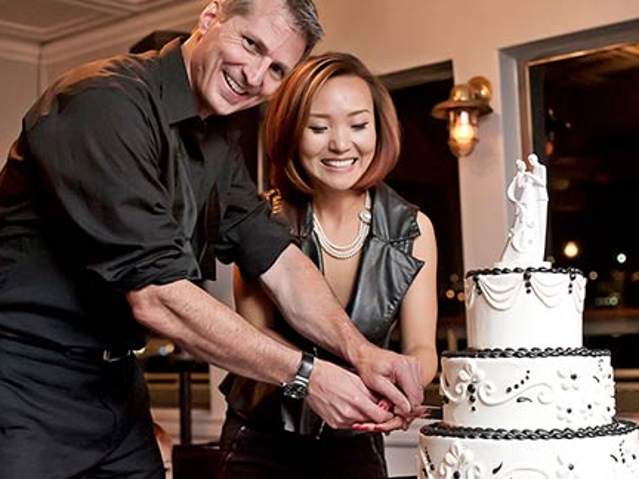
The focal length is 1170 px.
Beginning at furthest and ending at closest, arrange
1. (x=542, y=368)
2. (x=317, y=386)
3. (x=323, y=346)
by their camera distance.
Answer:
1. (x=323, y=346)
2. (x=317, y=386)
3. (x=542, y=368)

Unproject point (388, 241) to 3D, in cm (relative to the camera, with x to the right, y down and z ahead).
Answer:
(14, 0, 242)

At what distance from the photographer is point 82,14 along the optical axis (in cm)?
555

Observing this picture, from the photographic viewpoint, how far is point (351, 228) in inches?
96.5

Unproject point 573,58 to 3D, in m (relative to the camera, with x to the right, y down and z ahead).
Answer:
(0.95, -0.68, 4.40)

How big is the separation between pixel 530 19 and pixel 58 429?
289 cm

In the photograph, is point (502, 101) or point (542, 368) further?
point (502, 101)

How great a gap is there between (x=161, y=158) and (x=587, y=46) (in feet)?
8.85

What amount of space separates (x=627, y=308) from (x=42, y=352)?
9.16 ft

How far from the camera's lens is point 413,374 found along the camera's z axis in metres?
2.02

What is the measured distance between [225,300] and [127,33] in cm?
150

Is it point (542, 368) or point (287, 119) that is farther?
point (287, 119)

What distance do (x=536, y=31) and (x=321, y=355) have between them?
2353 mm

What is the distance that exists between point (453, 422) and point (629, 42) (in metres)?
2.93

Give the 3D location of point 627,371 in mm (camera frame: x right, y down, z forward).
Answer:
(1114, 479, 4221)

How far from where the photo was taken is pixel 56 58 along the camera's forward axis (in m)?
6.12

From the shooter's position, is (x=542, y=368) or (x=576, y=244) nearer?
(x=542, y=368)

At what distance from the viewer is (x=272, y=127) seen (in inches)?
97.0

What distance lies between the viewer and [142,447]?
2135 millimetres

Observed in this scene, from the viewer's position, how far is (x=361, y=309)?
2387 mm

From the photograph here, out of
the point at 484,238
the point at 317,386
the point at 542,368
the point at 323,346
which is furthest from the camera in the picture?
the point at 484,238

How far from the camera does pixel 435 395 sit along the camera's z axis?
4660 millimetres

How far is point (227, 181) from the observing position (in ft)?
7.37
